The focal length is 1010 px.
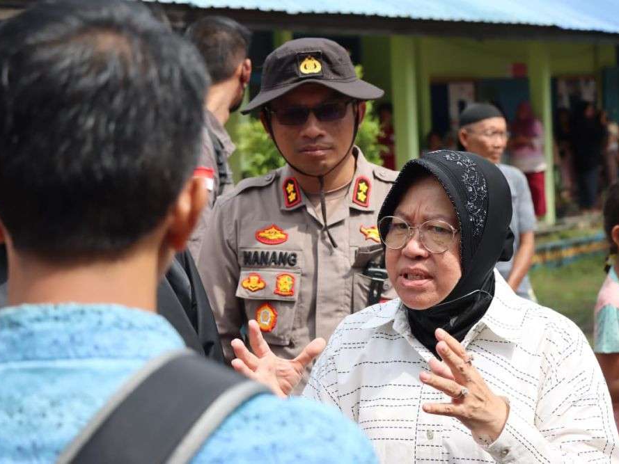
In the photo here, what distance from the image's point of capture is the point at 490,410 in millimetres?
2243

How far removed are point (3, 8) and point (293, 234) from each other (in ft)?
14.0

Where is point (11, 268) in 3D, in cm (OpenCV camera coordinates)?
(-37, 5, 127)

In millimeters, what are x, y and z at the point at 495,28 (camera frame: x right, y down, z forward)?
(2166, -2369, 11754)

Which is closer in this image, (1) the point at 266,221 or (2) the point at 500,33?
(1) the point at 266,221

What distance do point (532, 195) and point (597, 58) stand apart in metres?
5.23

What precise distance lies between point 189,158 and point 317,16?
8.11 meters

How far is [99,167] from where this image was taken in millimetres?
1175

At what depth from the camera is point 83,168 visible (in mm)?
1170

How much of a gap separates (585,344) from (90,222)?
173 cm

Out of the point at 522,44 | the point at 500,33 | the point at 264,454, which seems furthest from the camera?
the point at 522,44

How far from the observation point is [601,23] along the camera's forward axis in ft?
46.5

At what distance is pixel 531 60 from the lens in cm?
1485

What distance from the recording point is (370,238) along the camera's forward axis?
12.2 feet

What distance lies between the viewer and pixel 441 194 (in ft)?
9.04

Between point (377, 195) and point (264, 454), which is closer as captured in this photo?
point (264, 454)

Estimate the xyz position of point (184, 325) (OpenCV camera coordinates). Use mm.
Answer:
(-333, 248, 2677)

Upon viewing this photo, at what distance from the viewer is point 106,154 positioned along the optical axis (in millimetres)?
1178

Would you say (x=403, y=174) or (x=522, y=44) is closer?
(x=403, y=174)

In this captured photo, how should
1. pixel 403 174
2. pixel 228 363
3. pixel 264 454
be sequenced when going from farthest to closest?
pixel 228 363 > pixel 403 174 > pixel 264 454

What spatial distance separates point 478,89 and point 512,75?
78cm

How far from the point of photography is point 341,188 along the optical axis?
12.5ft

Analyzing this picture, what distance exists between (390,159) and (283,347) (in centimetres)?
889
